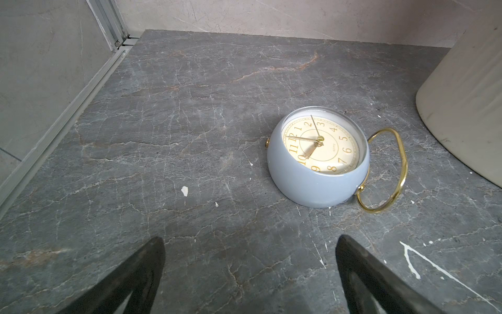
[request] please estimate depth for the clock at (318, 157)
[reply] 0.146 m
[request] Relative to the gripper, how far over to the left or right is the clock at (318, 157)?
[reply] right: 0.058 m
